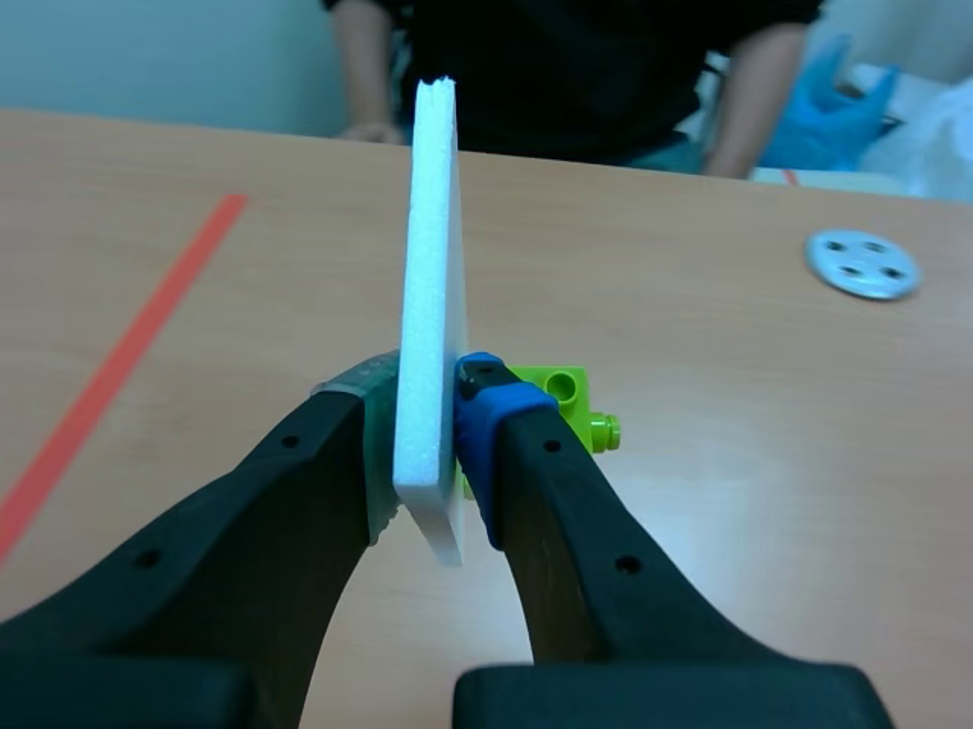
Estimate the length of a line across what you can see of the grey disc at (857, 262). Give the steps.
Actual span: about 8.7 cm
Edges: (805, 247), (920, 282)
Span in the image = sqrt((920 - 805)^2 + (282 - 247)^2) = 120 px
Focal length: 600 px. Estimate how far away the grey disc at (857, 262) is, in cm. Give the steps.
Distance from the camera = focal length * actual span / span in the image = 600 * 8.7 / 120 = 43.5 cm
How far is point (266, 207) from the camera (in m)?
0.464
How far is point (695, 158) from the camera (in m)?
0.712
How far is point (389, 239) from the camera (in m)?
0.454
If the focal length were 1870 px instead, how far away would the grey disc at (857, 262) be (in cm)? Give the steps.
Distance from the camera = focal length * actual span / span in the image = 1870 * 8.7 / 120 = 135.6 cm
